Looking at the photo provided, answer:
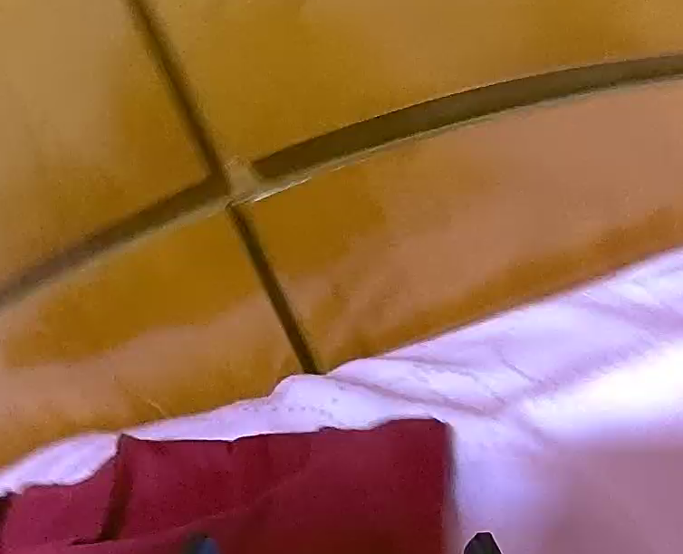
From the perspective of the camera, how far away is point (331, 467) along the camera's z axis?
0.244 meters

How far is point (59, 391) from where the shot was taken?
449mm

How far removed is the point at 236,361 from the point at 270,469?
0.558 ft

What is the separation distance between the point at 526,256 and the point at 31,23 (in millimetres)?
387

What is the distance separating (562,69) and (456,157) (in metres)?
0.096

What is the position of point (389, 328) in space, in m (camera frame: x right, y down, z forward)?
(0.036, 0.038, 0.418)

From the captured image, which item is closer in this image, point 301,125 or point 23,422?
point 301,125

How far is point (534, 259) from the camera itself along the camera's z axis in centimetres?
39.2

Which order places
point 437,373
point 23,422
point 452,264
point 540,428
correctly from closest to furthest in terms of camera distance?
1. point 540,428
2. point 437,373
3. point 452,264
4. point 23,422

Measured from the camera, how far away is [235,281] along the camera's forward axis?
40.4 centimetres

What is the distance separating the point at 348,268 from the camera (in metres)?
0.399

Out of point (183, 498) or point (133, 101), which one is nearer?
point (183, 498)

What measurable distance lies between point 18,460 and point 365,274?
0.404 m

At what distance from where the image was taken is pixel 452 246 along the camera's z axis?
39.0 centimetres

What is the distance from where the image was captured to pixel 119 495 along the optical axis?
29.5 centimetres

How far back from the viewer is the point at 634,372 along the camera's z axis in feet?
0.853

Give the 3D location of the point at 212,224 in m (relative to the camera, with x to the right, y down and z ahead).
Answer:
(-0.089, -0.038, 0.385)

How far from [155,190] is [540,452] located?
295 millimetres

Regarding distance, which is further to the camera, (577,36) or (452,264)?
(452,264)

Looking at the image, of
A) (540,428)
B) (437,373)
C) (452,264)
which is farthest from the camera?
(452,264)

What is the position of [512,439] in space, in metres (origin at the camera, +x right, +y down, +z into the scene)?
(0.082, 0.075, 0.249)

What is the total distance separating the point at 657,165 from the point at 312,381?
11.48 inches

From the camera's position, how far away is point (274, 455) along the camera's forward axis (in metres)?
0.279
